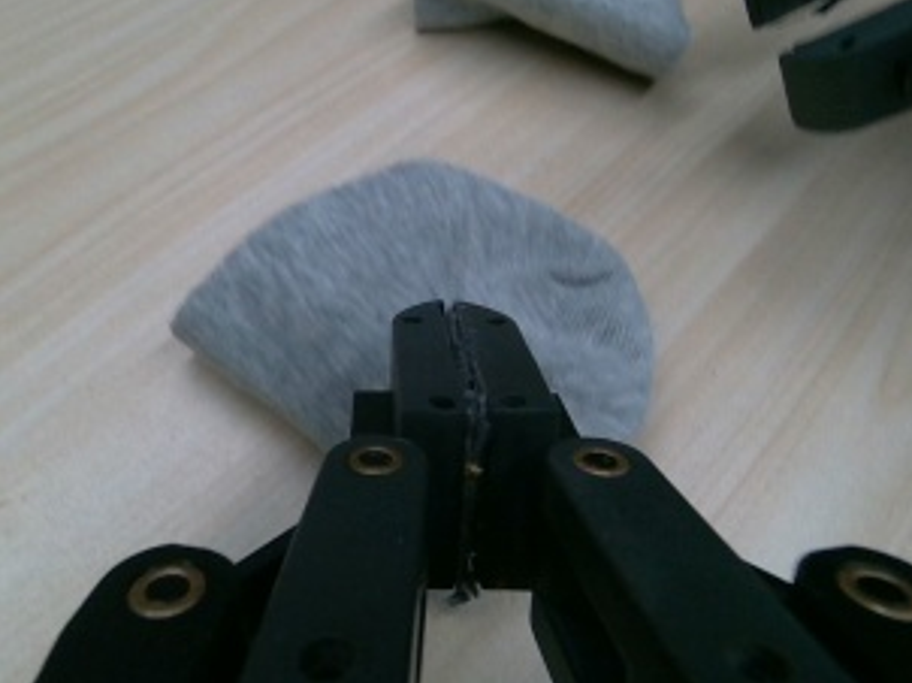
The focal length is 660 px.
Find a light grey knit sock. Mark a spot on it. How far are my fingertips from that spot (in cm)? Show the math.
Where the fingertips would meet: at (448, 370), depth: about 11.4 cm
Light grey knit sock: at (602, 4), depth: about 17.2 cm
Ahead = object depth - fingertip depth = 17.2 - 11.4 = 5.8 cm
Right of the fingertips: about 4.6 cm
Down from the fingertips: about -9.3 cm
Total distance = sqrt(ahead^2 + right^2 + down^2) = sqrt(5.8^2 + 4.6^2 + (-9.3)^2) = 11.9 cm
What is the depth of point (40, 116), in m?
0.180
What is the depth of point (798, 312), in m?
0.158
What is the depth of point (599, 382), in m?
0.118
